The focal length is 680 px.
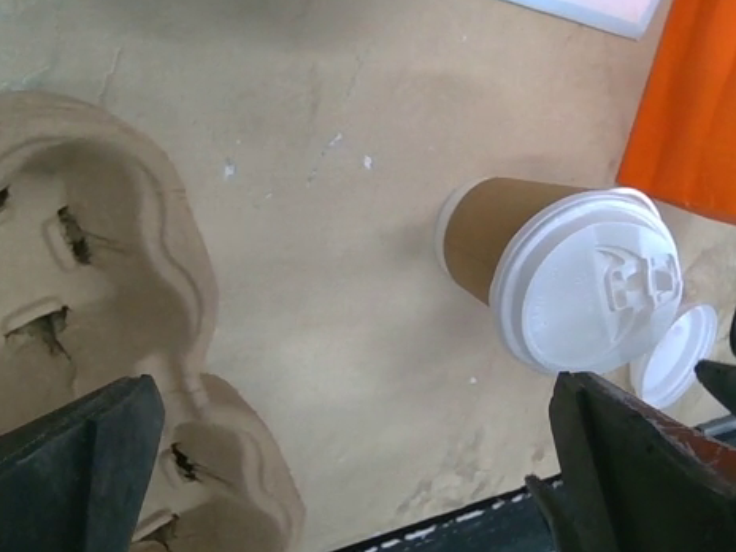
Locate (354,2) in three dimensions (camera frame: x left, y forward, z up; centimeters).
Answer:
(0.6, 30.4, 12.2)

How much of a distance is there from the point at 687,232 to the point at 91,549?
1.623 feet

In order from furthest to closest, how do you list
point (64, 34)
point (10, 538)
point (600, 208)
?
point (600, 208), point (64, 34), point (10, 538)

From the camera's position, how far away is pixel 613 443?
0.120m

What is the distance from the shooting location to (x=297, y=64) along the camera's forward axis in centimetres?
29.8

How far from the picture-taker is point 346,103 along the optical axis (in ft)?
1.042

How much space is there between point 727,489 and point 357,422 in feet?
1.025

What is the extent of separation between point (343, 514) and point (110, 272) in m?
0.225

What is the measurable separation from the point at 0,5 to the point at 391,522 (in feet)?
1.119

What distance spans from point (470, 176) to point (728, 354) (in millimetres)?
379

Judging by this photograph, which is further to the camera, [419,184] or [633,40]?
[633,40]

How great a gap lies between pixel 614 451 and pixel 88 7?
0.763ft

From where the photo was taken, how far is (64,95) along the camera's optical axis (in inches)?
9.98

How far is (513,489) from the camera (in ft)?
1.596

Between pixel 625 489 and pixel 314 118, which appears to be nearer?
pixel 625 489

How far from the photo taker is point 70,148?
0.195 meters

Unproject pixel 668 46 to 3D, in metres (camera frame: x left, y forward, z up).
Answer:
(-0.189, 0.418, 0.144)

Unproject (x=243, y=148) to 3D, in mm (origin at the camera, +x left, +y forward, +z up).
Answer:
(54, 297, 55)

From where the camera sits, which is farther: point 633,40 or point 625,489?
point 633,40

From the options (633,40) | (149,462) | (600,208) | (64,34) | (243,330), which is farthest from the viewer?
(633,40)

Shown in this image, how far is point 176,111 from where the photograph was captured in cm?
27.7

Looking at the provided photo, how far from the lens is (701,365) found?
30.1cm

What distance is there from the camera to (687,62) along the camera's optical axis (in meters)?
0.407
